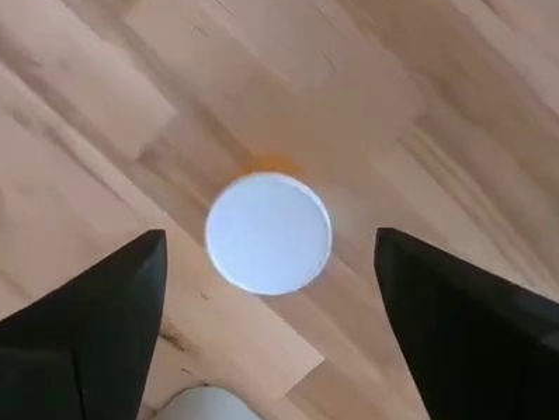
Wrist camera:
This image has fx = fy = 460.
Along the camera's viewing axis, the white cap at 267,219 is 15.1 centimeters out.
